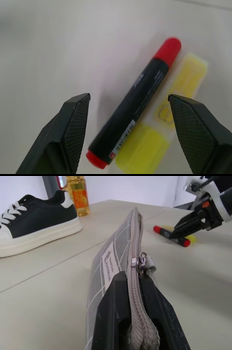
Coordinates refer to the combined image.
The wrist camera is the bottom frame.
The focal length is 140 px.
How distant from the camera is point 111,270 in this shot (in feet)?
0.426

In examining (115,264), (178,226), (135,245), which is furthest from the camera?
(178,226)

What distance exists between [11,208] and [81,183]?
0.264 metres

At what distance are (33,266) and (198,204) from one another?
345 millimetres

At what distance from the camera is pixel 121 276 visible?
0.259ft

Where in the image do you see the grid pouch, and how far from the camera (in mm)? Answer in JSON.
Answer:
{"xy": [116, 255], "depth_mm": 132}

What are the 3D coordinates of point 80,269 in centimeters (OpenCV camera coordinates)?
(-6.5, 1.0, 26.4)

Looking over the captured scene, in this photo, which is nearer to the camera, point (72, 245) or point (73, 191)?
point (72, 245)

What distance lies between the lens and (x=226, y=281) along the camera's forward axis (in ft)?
0.716

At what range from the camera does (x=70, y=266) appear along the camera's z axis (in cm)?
27.4

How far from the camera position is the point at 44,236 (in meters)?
0.344

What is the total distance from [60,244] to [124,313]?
1.103ft

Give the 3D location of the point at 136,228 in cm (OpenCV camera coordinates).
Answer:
(1.7, -2.9, 12.0)

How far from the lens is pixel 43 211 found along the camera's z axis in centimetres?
32.9

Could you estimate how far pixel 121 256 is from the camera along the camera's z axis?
0.118m

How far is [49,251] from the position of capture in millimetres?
325

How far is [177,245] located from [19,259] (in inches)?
13.66

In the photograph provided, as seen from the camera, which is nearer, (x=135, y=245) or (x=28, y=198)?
(x=135, y=245)
